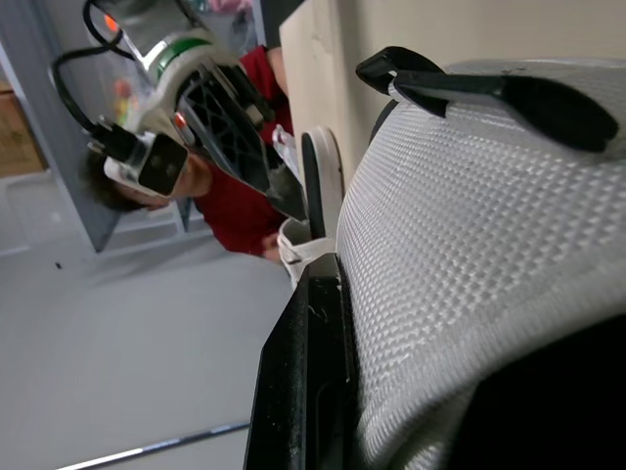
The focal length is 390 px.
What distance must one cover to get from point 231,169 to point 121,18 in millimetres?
140

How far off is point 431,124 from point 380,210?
2.0cm

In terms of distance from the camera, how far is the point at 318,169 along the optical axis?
1.376 feet

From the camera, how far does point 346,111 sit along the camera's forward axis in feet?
1.248

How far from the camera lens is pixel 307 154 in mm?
454

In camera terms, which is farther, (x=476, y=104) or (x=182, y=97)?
(x=182, y=97)

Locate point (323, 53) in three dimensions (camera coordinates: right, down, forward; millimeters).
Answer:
(8, -200, 422)

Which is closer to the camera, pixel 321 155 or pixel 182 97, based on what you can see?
pixel 182 97

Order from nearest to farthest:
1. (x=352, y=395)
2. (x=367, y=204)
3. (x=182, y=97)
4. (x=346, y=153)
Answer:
(x=352, y=395) → (x=367, y=204) → (x=182, y=97) → (x=346, y=153)

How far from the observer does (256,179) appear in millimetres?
208

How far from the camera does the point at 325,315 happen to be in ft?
0.209

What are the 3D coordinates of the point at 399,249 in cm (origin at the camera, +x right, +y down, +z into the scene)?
(1.4, 0.2, 6.5)

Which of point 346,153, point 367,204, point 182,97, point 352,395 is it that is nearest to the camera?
point 352,395

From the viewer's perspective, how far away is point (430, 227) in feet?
0.206

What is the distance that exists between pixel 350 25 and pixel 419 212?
309 millimetres

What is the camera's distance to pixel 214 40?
0.246 meters

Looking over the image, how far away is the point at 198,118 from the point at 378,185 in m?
0.164

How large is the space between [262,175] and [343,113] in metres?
0.215

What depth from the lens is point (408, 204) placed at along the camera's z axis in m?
0.070

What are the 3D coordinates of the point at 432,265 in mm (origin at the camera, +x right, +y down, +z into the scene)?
(18, 5, 58)

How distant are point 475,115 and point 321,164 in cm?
35.7

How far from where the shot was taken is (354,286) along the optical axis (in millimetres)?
69
